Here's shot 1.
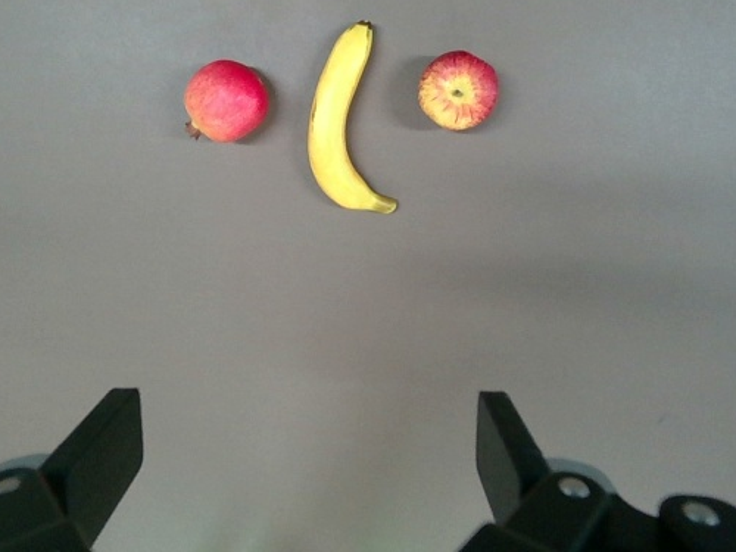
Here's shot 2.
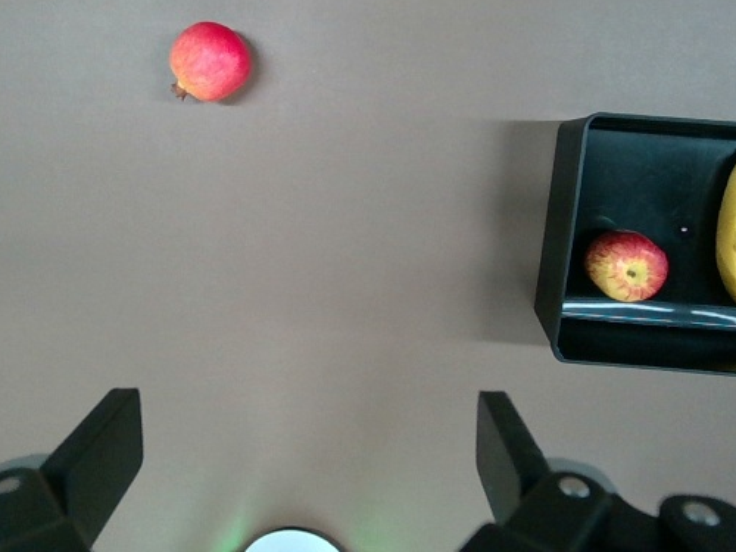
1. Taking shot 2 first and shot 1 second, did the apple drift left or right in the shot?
left
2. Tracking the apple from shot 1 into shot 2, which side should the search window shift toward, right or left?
right
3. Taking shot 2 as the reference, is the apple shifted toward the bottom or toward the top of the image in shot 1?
toward the top
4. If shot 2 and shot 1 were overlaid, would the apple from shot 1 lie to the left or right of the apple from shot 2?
left
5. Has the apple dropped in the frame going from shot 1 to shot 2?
yes
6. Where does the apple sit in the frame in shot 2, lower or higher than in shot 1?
lower
